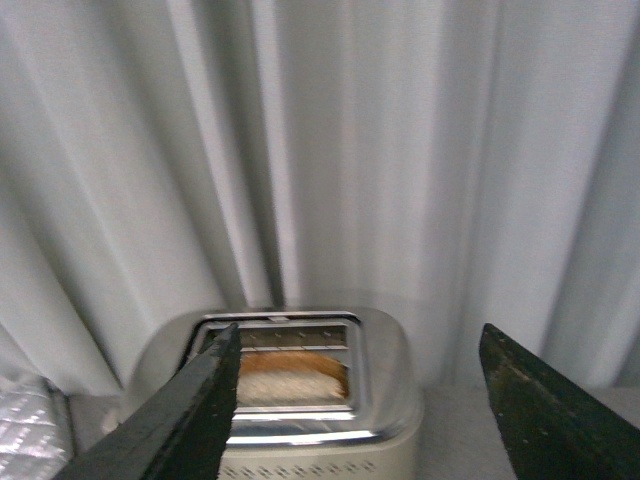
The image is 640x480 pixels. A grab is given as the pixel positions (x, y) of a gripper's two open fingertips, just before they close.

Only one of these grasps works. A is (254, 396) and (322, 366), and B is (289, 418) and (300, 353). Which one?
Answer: B

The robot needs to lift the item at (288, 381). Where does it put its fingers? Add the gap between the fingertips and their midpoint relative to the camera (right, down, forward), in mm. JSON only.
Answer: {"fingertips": [[251, 420], [258, 350]], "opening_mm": 71, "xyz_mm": [-53, 112, 325]}

